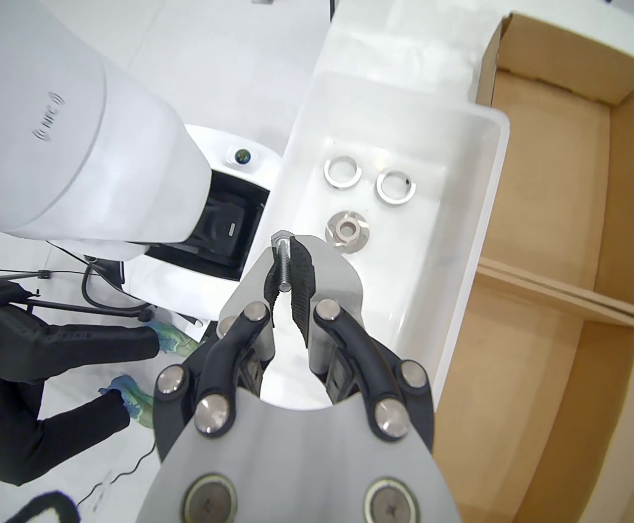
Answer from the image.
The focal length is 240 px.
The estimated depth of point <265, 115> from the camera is 1043 millimeters.
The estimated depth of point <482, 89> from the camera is 271 millimeters.
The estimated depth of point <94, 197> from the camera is 229 millimeters.
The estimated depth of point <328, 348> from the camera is 85 millimeters.
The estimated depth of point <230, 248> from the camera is 772 millimeters.
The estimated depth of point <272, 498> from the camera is 45 millimeters.
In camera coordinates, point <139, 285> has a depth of 702 millimeters.
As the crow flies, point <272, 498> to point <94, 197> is 295 millimeters.
